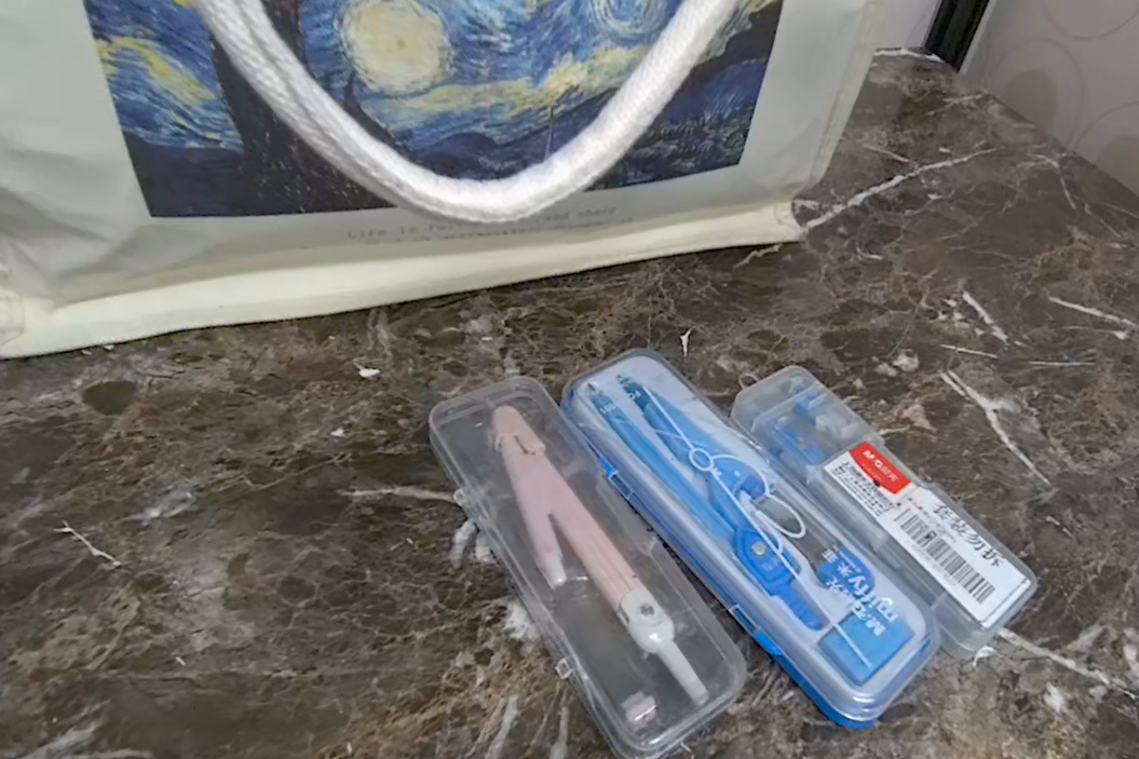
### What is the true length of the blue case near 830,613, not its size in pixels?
6.1 in

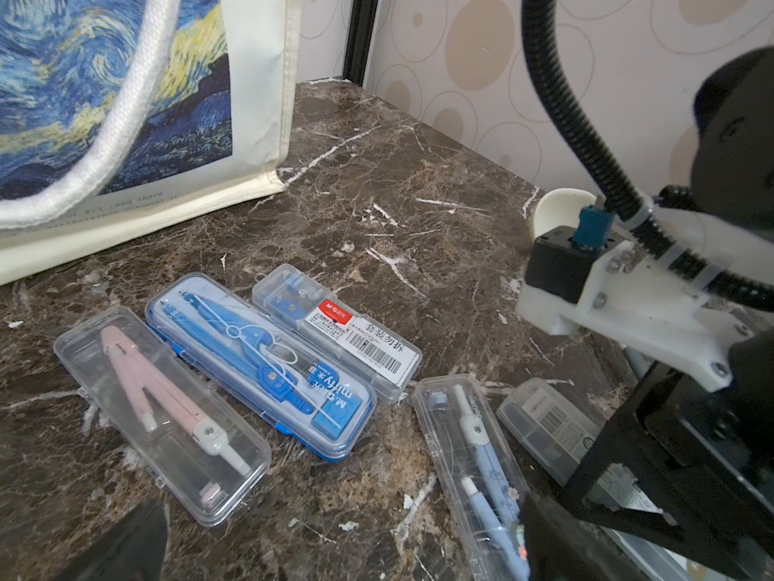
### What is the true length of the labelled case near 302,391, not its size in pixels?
6.2 in

